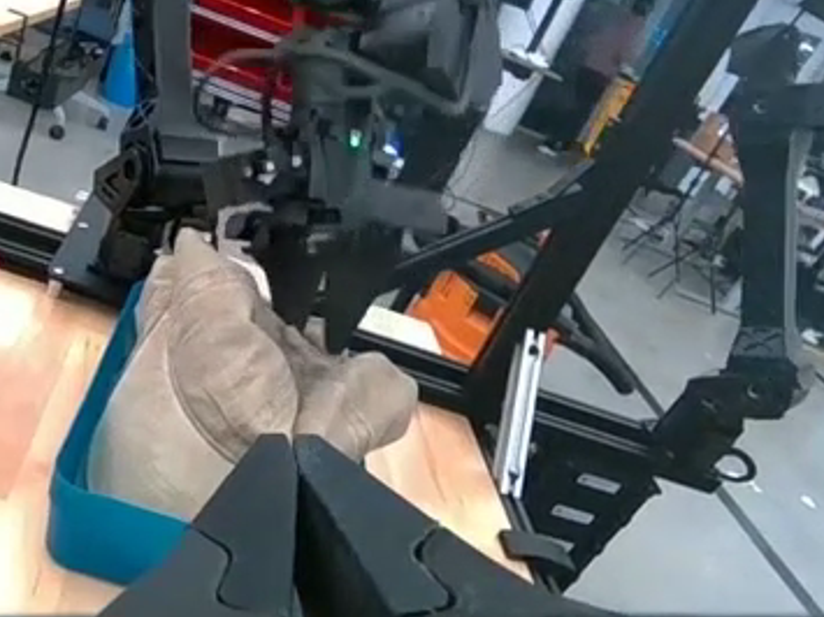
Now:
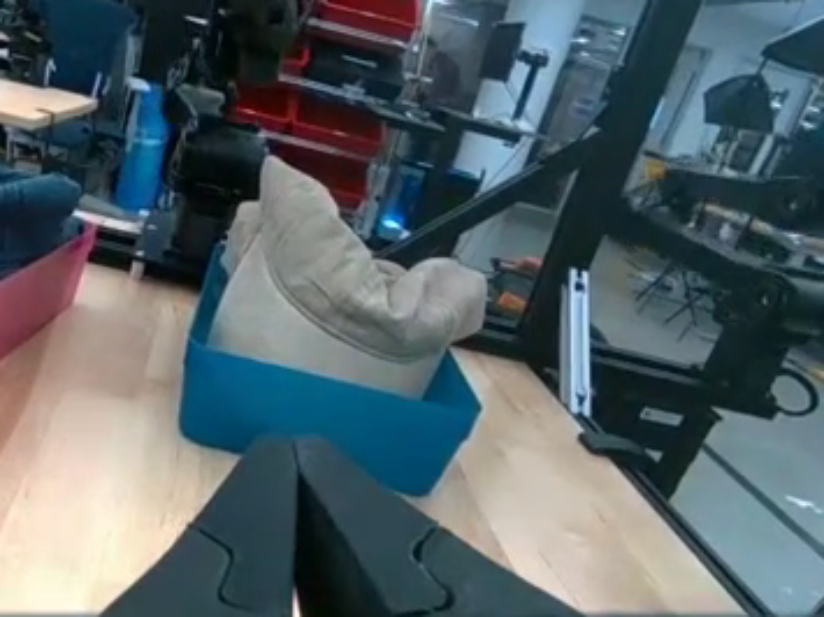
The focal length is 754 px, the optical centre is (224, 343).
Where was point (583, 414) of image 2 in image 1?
[513, 494]
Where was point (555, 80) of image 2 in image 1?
[580, 7]
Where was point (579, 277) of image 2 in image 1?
[535, 339]
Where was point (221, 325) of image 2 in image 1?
[110, 425]
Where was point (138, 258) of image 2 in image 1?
[55, 276]
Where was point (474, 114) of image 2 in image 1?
[487, 41]
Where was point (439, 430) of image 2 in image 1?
hidden
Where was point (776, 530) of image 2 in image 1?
[714, 506]
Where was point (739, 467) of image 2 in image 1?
hidden
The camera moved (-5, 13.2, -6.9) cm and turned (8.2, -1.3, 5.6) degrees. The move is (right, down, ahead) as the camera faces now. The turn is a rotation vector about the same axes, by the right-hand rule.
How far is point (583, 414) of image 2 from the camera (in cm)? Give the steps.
Match in image 1: (513, 494)
Lens distortion: small
Without the rotation = (513, 494) rotated by (-8.2, 1.3, -5.6) degrees = (564, 580)
Parallax in y = 580 - 414 = 166 px
Pixels from centre = 580 - 343 = 237 px
Depth = (focal length * move down - pixels from centre * move ahead) / parallax = (754 * 13.2 - 237 * (-6.9)) / 166 = (9952.8 - (-1635.3)) / 166 = 11588.1 / 166 = 69.8 cm
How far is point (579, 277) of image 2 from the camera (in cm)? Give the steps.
Match in image 1: (535, 339)
Lens distortion: small
Without the rotation = (535, 339) rotated by (-8.2, 1.3, -5.6) degrees = (561, 416)
Parallax in y = 416 - 277 = 139 px
Pixels from centre = 416 - 343 = 73 px
Depth = (focal length * move down - pixels from centre * move ahead) / parallax = (754 * 13.2 - 73 * (-6.9)) / 139 = (9952.8 - (-503.7)) / 139 = 10456.5 / 139 = 75.2 cm
